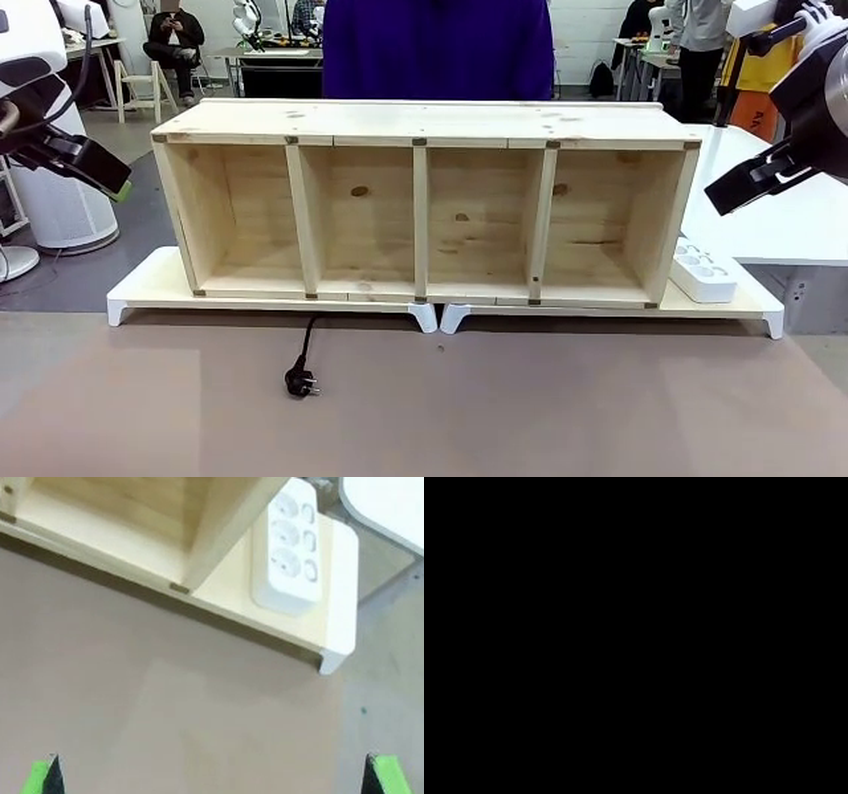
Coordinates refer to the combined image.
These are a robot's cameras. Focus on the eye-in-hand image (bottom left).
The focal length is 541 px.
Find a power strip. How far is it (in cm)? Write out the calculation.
Location: (297, 543)
Edge pixels: (253, 547), (318, 547)
Span in pixels = 318 - 253 = 65 px
Real span ≈ 7.6 cm
Distance from the camera = focal length * real span / span in pixels = 541 * 7.6 / 65 = 63.3 cm
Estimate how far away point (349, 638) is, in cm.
62.8
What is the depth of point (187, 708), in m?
0.569
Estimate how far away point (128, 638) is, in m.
0.576
